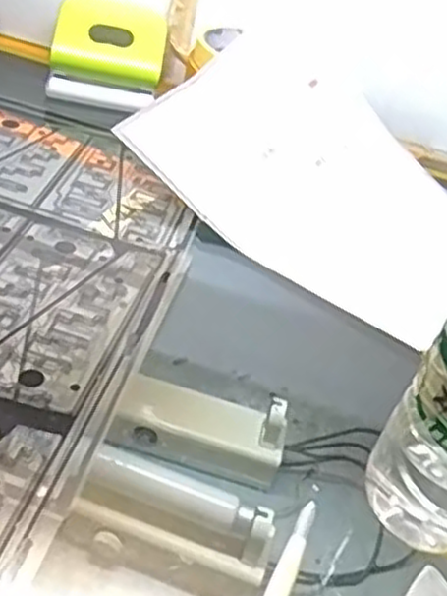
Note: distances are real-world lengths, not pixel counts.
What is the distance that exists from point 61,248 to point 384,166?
0.300 meters

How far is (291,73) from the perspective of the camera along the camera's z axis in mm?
637

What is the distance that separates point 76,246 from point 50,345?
0.098 metres

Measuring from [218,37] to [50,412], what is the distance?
40.6 cm

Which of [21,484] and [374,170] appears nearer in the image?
[21,484]

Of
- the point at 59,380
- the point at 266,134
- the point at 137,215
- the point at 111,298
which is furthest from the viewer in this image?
the point at 266,134

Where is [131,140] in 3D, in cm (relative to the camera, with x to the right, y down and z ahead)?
(-6.9, -11.7, 55.8)

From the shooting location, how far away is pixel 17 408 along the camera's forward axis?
0.396 metres

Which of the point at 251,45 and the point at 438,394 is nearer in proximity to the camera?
the point at 438,394

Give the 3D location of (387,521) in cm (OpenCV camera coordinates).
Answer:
(8.5, 11.6, 40.6)

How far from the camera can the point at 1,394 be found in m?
0.403

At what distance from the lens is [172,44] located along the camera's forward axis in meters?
0.712

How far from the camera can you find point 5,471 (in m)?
0.366

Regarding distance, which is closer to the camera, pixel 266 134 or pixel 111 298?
pixel 111 298

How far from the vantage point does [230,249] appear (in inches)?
21.78

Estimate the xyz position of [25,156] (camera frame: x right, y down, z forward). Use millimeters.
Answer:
(-155, -110, 585)

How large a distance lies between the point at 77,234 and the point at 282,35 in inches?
13.05

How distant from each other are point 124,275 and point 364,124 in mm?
284

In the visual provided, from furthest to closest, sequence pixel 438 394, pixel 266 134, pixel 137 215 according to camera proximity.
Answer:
pixel 266 134, pixel 137 215, pixel 438 394

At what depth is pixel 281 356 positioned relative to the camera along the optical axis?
35.01 inches

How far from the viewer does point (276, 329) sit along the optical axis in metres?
0.868

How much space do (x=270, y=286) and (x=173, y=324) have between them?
113mm

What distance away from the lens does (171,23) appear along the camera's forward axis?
69.5 cm
